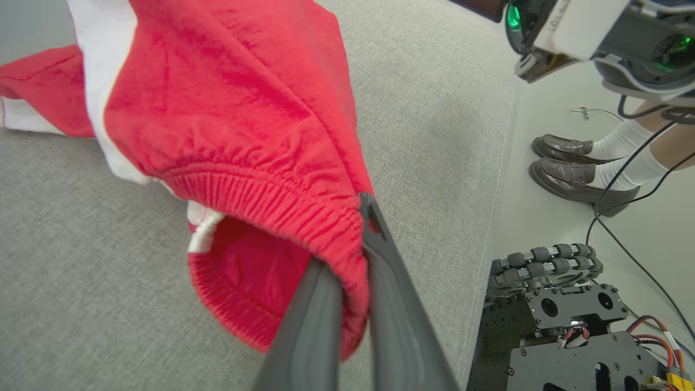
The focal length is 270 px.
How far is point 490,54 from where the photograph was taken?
35.9 centimetres

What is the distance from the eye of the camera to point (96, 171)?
0.151 m

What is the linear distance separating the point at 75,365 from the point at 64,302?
28 millimetres

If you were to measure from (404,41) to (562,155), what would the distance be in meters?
0.674

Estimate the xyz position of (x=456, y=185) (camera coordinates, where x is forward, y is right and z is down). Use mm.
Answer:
(205, 85, -1)

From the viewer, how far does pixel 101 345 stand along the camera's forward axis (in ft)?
0.350

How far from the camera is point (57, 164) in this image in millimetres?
150

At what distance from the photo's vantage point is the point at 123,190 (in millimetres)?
147

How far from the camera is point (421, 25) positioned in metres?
0.374

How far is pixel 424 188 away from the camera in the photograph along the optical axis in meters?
0.195

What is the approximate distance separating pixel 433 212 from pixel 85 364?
0.644 feet

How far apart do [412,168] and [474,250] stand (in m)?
0.072

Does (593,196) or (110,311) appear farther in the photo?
(593,196)

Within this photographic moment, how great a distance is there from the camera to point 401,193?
18.8cm

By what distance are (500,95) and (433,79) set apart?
0.269 ft

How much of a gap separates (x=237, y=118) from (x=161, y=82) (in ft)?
0.144

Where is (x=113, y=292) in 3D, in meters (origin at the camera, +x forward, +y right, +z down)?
(0.118, -0.108, 0.049)

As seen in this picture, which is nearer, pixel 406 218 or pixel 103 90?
pixel 103 90

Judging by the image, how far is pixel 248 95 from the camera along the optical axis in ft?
0.408

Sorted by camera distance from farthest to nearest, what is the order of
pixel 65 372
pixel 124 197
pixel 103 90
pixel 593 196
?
1. pixel 593 196
2. pixel 124 197
3. pixel 103 90
4. pixel 65 372

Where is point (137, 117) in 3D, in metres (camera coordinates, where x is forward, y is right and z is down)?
(0.116, -0.094, -0.032)

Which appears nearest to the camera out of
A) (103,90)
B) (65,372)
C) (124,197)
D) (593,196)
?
(65,372)

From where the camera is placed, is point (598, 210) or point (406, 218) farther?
point (598, 210)
